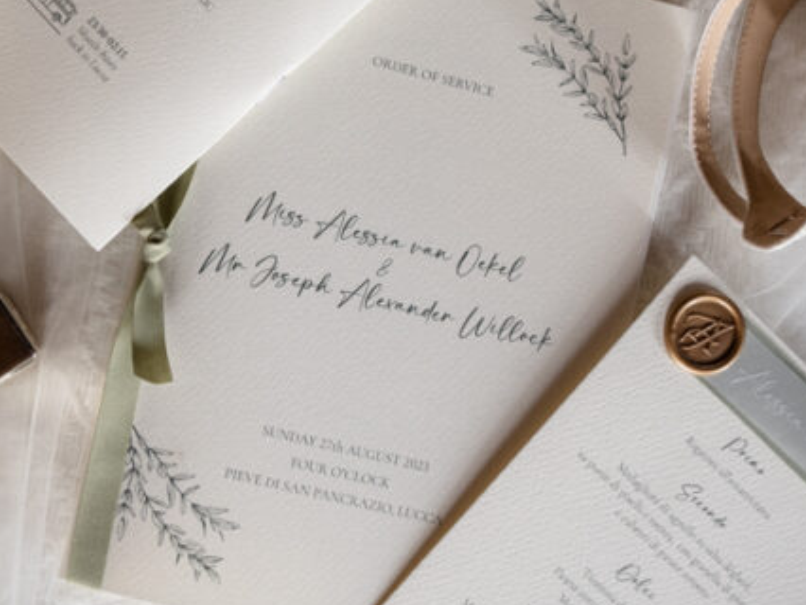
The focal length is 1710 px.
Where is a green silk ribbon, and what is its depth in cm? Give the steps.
Location: (123, 388)
Opposite edges: (82, 581), (190, 167)
Apparent size = √((190 - 82)² + (581 - 167)²) = 428 px
True size ≈ 12.7 cm
Depth = focal length × true size / apparent size = 1710 × 12.7 / 428 = 50.7 cm
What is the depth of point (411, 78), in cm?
51.3
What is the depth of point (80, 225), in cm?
50.6
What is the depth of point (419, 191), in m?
0.52
